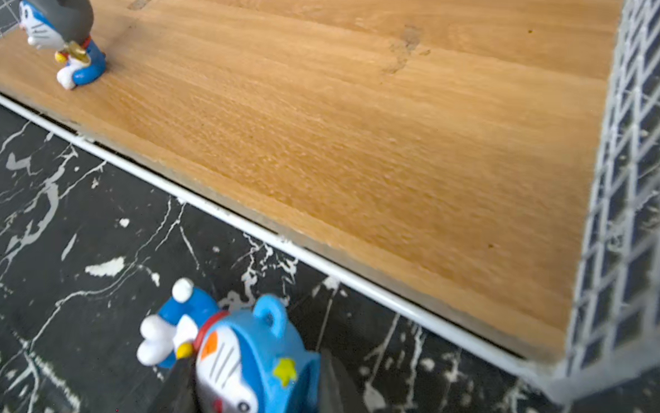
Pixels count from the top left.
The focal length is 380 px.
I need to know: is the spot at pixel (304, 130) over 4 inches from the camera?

Yes.

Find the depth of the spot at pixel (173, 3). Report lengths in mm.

187 millimetres.

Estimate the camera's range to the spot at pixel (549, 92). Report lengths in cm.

Approximately 14.4 centimetres.

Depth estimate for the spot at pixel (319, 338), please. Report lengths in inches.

I'd estimate 4.5 inches.

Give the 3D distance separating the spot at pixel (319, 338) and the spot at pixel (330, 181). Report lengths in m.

Around 0.045 metres, point to point.

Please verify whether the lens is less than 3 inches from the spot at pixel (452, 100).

No.

